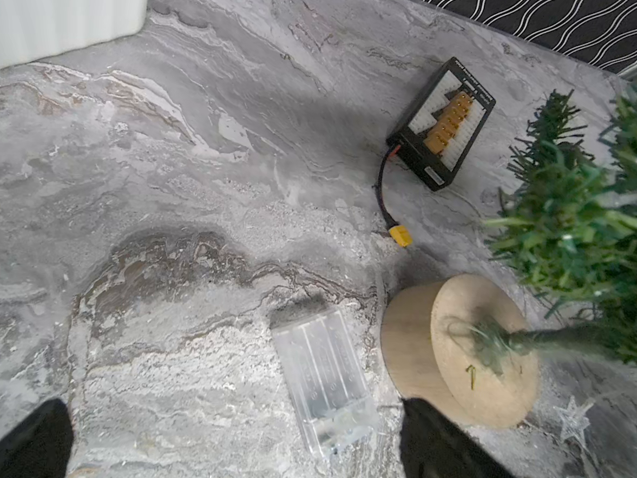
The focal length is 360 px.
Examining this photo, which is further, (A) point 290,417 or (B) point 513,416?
(B) point 513,416

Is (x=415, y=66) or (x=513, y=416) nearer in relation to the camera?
(x=513, y=416)

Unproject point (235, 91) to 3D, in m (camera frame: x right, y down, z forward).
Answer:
(-0.073, -0.119, 0.299)

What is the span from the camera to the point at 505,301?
0.31 m

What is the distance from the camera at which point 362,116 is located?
0.37 meters

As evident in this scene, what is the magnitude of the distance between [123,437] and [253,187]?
0.18 m

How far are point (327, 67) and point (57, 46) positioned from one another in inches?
9.46

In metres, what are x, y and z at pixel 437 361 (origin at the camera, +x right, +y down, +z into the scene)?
(0.072, 0.073, 0.262)

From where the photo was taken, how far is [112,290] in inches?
8.26

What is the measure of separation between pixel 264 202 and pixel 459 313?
0.512ft

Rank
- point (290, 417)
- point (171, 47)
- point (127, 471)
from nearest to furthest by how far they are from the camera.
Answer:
point (127, 471) → point (290, 417) → point (171, 47)

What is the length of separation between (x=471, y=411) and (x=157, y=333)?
20.7 centimetres

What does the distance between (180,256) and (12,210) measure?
108 millimetres

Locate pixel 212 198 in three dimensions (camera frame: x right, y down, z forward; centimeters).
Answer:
(-8.1, -2.9, 26.2)

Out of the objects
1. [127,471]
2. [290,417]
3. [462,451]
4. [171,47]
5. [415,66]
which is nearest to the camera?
[462,451]

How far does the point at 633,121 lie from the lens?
0.17 metres

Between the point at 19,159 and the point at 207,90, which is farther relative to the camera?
the point at 207,90

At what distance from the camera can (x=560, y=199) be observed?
0.441 ft

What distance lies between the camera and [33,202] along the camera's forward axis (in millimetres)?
197

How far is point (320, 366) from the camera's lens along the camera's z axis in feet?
0.83

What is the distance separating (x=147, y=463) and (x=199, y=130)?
0.21m

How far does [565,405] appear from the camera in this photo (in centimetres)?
38.6

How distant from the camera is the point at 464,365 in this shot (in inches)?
10.67
